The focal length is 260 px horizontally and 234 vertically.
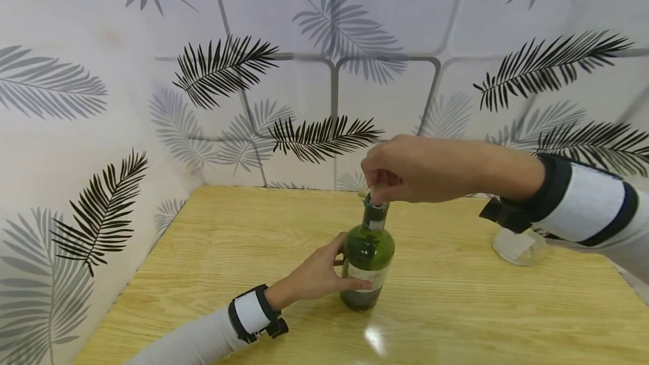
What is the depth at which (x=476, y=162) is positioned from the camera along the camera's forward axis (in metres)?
0.205

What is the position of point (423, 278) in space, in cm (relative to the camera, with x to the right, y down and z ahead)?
(20.2, 21.4, 53.1)

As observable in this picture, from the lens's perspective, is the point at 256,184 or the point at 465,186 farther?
the point at 256,184

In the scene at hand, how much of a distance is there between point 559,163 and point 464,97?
380 millimetres

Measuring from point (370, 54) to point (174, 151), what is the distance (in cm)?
52.0

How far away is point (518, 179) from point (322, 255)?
28.3 cm

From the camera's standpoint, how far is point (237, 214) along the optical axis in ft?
2.269

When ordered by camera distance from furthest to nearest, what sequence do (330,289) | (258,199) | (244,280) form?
(258,199), (244,280), (330,289)

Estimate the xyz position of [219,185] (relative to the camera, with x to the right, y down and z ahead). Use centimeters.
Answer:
(-30.6, 0.9, 77.0)

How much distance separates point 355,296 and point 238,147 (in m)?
0.461

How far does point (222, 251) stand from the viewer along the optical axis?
598mm

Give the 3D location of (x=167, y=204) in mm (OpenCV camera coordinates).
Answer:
(-392, 61, 659)

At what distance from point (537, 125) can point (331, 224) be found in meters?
0.505

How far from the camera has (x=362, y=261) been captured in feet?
1.221

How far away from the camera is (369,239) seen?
1.195 feet

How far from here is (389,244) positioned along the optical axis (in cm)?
37.1

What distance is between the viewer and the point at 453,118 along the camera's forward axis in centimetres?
54.7

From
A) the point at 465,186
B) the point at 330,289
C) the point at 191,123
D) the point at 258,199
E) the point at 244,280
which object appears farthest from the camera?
the point at 258,199

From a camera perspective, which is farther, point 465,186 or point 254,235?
point 254,235

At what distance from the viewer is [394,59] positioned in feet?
1.546

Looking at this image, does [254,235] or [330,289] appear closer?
[330,289]

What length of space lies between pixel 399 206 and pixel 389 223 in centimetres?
7.7

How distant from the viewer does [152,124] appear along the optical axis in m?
0.581
